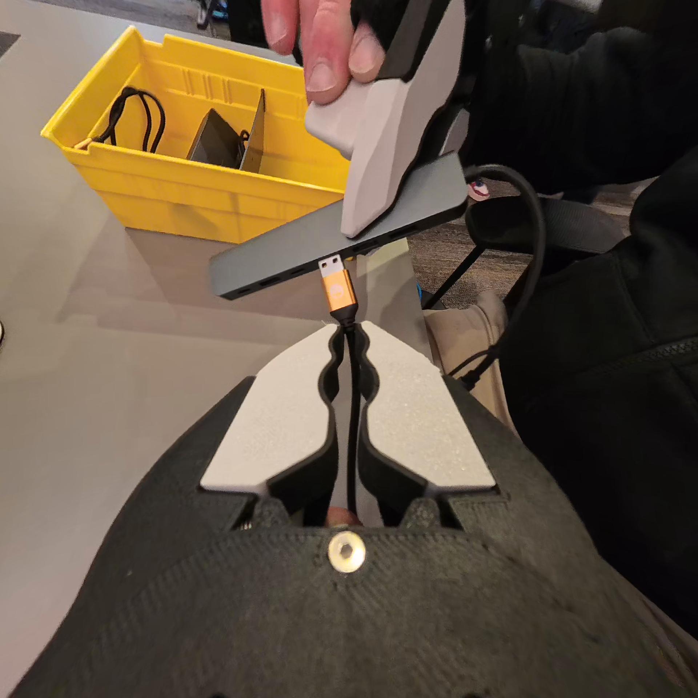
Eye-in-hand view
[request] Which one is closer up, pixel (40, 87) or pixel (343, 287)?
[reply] pixel (343, 287)
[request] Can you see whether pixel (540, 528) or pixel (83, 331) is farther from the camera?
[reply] pixel (83, 331)
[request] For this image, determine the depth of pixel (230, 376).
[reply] 283 millimeters
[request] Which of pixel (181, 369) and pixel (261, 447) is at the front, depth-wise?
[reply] pixel (261, 447)
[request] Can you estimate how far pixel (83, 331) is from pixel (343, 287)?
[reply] 281 millimeters
